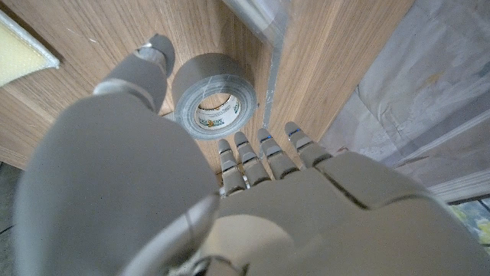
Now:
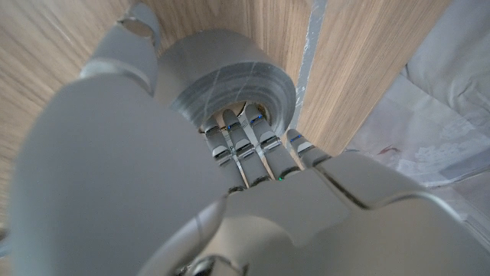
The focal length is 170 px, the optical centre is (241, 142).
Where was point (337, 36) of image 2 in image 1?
[293, 62]
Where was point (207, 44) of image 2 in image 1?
[209, 62]
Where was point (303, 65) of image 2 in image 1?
[270, 76]
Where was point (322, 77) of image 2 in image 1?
[286, 85]
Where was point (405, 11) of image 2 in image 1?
[344, 51]
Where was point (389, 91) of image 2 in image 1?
[347, 103]
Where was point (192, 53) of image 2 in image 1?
[201, 65]
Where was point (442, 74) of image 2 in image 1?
[376, 97]
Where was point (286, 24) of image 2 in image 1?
[257, 52]
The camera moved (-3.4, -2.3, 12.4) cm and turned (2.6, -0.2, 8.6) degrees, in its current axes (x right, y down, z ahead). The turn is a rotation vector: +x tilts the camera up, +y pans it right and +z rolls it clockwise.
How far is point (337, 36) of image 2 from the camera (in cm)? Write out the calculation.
Same point in image 1: (293, 62)
Lens distortion: small, but non-square pixels can throw off triangulation
Depth ≈ 19.6 cm
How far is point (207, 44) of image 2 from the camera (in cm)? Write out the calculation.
Same point in image 1: (209, 62)
Lens distortion: small, but non-square pixels can throw off triangulation
Depth ≈ 11.4 cm
